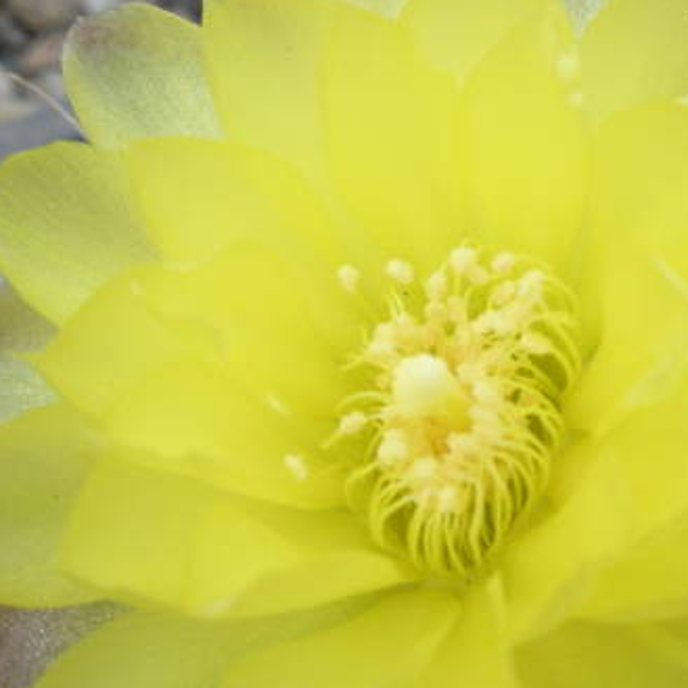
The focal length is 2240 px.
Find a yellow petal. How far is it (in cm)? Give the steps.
Location: (210, 546)
Edges: (67, 525), (402, 576)
Span in pixels = √((402 - 67)² + (576 - 525)²) = 339 px
Actual span ≈ 1.8 cm
Distance from the camera = focal length × actual span / span in pixels = 2240 × 1.8 / 339 = 11.9 cm
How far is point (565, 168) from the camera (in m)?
0.13
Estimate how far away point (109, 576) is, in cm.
11.7
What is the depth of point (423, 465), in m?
0.13
